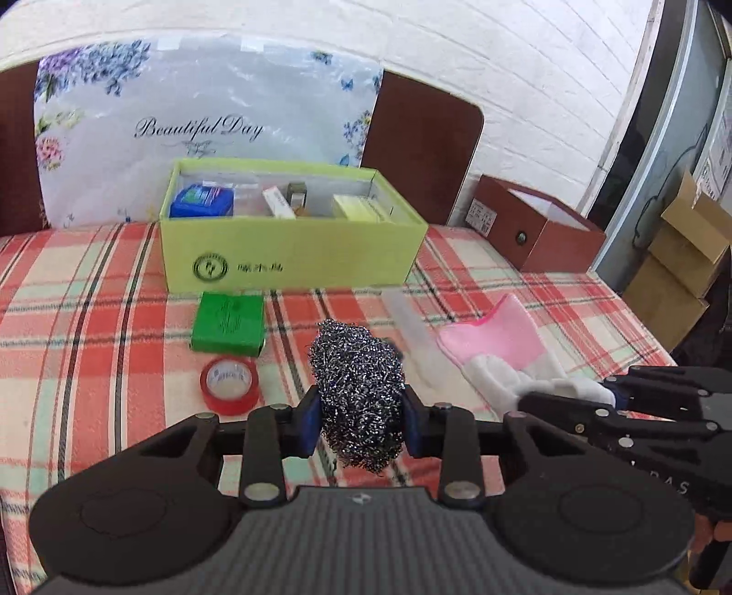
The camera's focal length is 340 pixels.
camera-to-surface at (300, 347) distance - 0.308 m.
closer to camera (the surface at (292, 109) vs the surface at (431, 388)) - The surface at (431, 388).
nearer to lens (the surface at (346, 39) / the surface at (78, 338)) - The surface at (78, 338).
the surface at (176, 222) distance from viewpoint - 0.257 m.
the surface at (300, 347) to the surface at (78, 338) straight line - 0.219 m.
